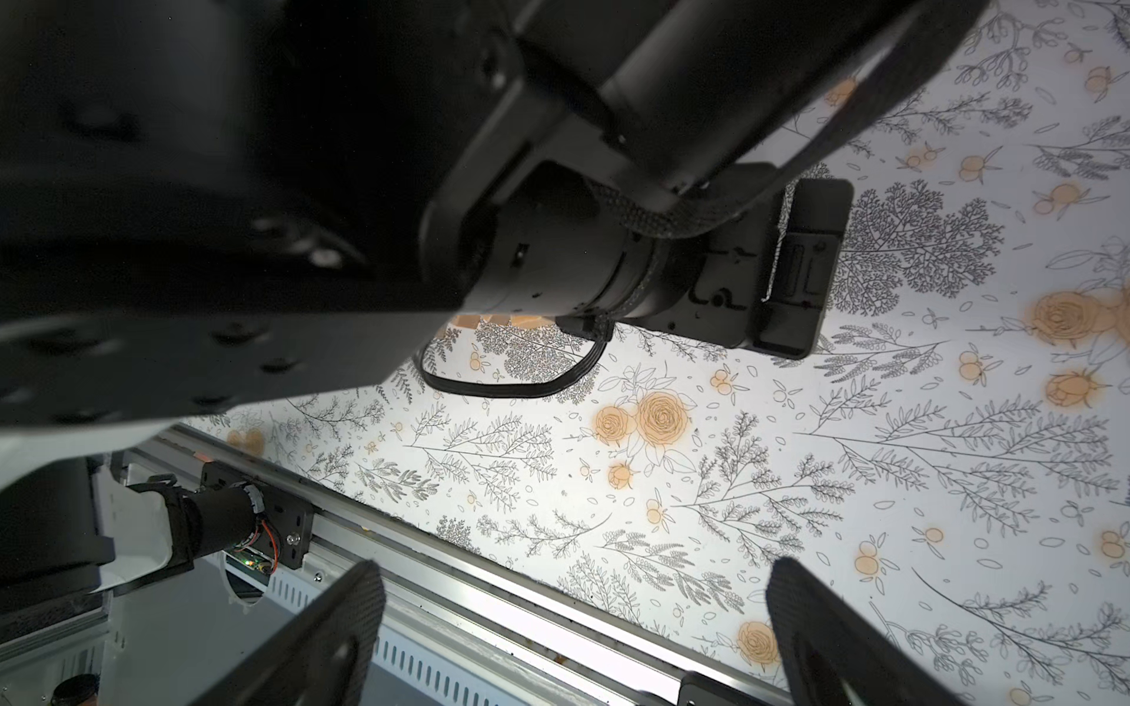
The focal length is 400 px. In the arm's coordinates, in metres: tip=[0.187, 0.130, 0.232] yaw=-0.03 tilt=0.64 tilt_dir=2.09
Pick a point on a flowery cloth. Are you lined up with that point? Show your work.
Flowery cloth: pixel (920, 459)
Spot straight below the gripper: (679, 449)
Error right in the image ~ 0.147 m
Error up in the image ~ 0.003 m
Image right, in the arm's axes = (cos(yaw), sin(yaw)) = (cos(-0.03), sin(-0.03)) = (1.000, -0.030)
Image up, in the arm's axes = (-sin(yaw), cos(yaw)) = (0.030, 1.000)
Move = error right * image right + error up * image up = 0.147 * (1.000, -0.030) + 0.003 * (0.030, 1.000) = (0.147, -0.001) m
New position = tip + move = (0.187, 0.130) + (0.147, -0.001) = (0.334, 0.129) m
Distance to move = sqrt(0.147**2 + (-0.001)**2) = 0.147 m
Lined up (within 0.02 m)? 0.147 >= 0.02, so no
